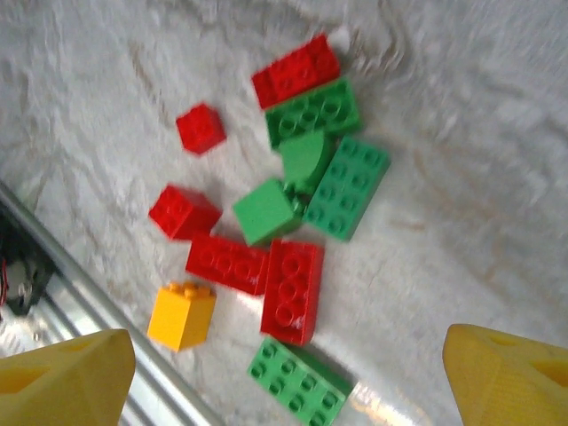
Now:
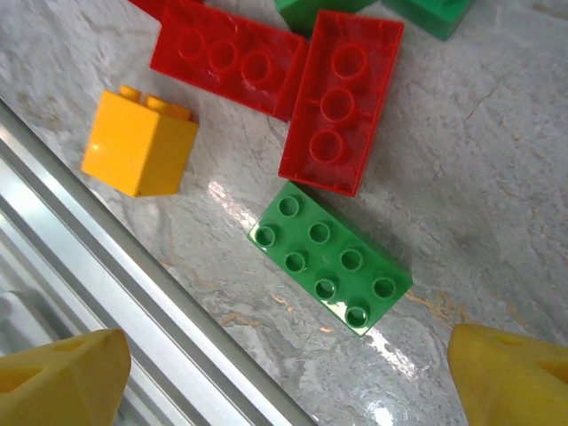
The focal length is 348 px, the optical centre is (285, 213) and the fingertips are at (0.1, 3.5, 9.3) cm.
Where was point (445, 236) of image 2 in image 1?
[370, 362]
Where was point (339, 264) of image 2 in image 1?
[300, 388]
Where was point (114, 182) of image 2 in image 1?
[167, 342]
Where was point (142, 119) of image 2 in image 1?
[181, 304]
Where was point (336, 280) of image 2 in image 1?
[300, 398]
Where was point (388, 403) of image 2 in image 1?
out of view
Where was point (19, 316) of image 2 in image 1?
out of view
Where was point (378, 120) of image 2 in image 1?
[316, 293]
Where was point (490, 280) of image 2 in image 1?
[402, 392]
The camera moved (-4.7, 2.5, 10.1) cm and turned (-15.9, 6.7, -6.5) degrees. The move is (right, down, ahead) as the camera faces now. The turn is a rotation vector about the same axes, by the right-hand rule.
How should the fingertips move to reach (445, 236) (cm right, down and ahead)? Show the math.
Match in image 1: (370, 362)
Lens distortion: small
Corrected for the turn = (370, 362) rotated by (15.9, -6.7, 6.5) degrees = (313, 261)
Parallax in x = 313 - 445 = -132 px
Pixels from centre = 313 - 285 = 28 px
Depth = (focal length * move right - pixels from centre * move ahead) / parallax = (348 * (-4.7) - 28 * 10.1) / (-132) = (-1635.6 - 282.8) / (-132) = -1918.4 / (-132) = 14.5 cm
Right of the camera = (x - centre x) * depth / focal length = (445 - 285) * 14.5 / 348 = 6.7 cm
Down from the camera = (y - centre y) * depth / focal length = (236 - 213) * 14.5 / 348 = 1.0 cm
From the fingertips = (right, down, depth) - fingertips = (6.7, 1.0, 14.5) - (0.1, 3.5, 9.3) = (6.6, -2.5, 5.2) cm
Between the fingers? no
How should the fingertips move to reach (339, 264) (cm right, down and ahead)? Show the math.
Match in image 1: (300, 388)
Lens distortion: small
Corrected for the turn = (300, 388) rotated by (15.9, -6.7, 6.5) degrees = (247, 278)
Parallax in x = 247 - 339 = -92 px
Pixels from centre = 247 - 285 = -38 px
Depth = (focal length * move right - pixels from centre * move ahead) / parallax = (348 * (-4.7) - (-38) * 10.1) / (-92) = (-1635.6 - (-383.8)) / (-92) = -1251.8 / (-92) = 13.6 cm
Right of the camera = (x - centre x) * depth / focal length = (339 - 285) * 13.6 / 348 = 2.1 cm
Down from the camera = (y - centre y) * depth / focal length = (264 - 213) * 13.6 / 348 = 2.0 cm
From the fingertips = (right, down, depth) - fingertips = (2.1, 2.0, 13.6) - (0.1, 3.5, 9.3) = (2.0, -1.5, 4.3) cm
Between the fingers? no
